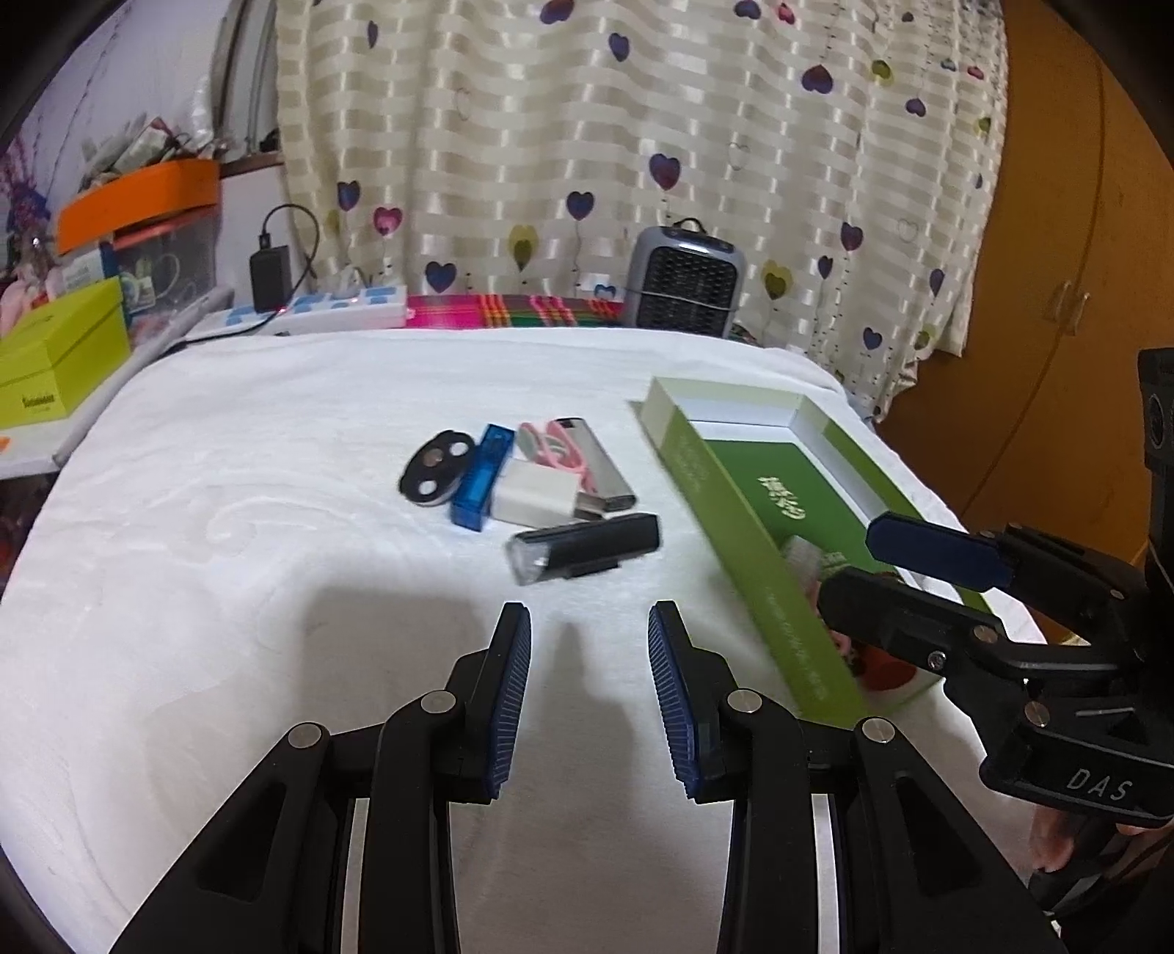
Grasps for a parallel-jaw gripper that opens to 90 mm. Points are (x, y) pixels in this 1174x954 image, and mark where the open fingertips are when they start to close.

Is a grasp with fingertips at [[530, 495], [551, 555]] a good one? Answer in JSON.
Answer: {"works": false, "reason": "finger_hits_object"}

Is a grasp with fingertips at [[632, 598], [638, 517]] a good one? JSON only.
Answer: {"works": true}

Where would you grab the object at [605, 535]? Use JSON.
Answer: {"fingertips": [[489, 567], [671, 554]]}

